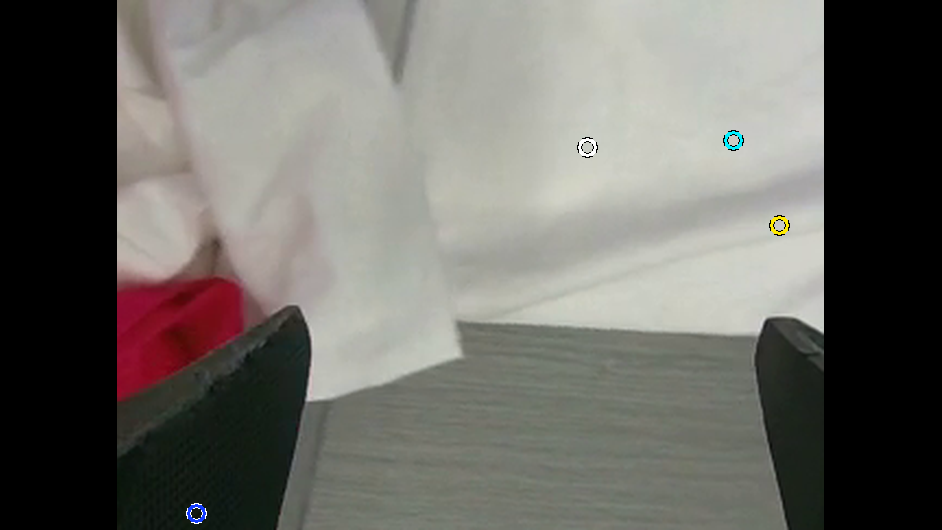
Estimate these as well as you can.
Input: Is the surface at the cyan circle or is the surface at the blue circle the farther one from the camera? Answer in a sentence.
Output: Between the surface at the cyan circle and the surface at the blue circle, the one lying at greater depth is the surface at the cyan circle.
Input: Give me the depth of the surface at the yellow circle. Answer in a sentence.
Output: The surface at the yellow circle lies at roughly 32.8 cm from the camera.
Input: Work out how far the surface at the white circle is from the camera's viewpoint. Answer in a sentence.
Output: Along the camera's viewing axis, the surface at the white circle is 31.2 cm out.
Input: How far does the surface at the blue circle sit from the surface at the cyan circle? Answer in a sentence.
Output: The distance from the surface at the cyan circle to the surface at the blue circle is 26.0 cm.
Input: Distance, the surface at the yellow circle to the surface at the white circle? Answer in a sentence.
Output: The segment joining the surface at the yellow circle and the surface at the white circle has a length of 8.5 cm.
